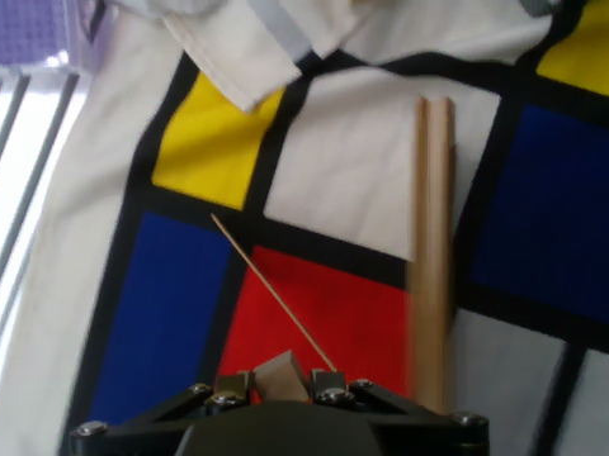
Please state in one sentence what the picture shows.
The picture shows a dark gripper above a cloth with a colourful geometric pattern, on which a thin wooden stick and longer wooden pieces are lying.
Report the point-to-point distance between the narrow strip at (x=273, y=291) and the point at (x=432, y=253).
0.272 m
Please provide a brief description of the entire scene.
A cloth patterned with red, blue, yellow and white blocks divided by black lines covers most of the view. A thin stick and some longer pieces of light wood rest on it, and a dark gripper is visible at the bottom edge. A purple plastic object appears in the upper left corner, above some light and dark stripes.
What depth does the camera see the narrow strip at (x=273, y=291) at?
0.508 m
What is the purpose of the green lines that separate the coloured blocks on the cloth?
The lines are black, not green.
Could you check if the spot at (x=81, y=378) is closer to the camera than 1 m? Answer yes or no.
yes
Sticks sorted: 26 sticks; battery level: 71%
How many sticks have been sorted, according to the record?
According to the record, 26 sticks have been sorted.
